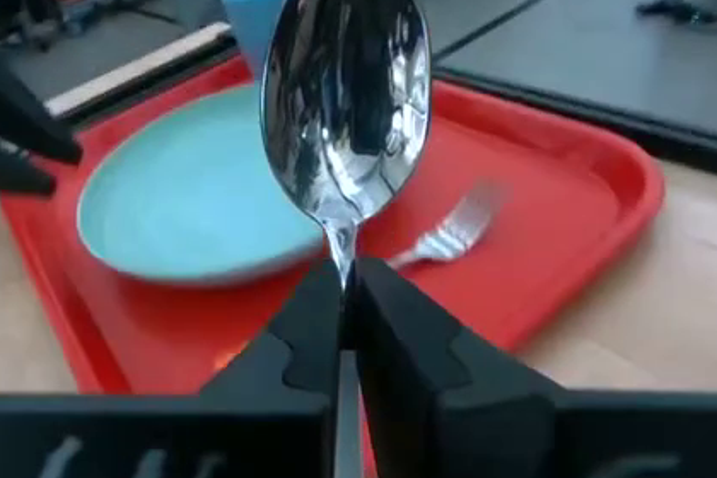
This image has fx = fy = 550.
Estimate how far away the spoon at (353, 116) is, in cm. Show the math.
Real size ≈ 3.4 cm
Edge pixels: (262, 116), (429, 116)
Size in pixels = 429 − 262 = 167 px
Distance = focal length × real size ÷ size in pixels = 550 × 3.4 ÷ 167 = 11.2 cm
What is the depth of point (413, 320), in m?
0.076
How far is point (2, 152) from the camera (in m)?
0.199
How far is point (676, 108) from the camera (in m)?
1.870
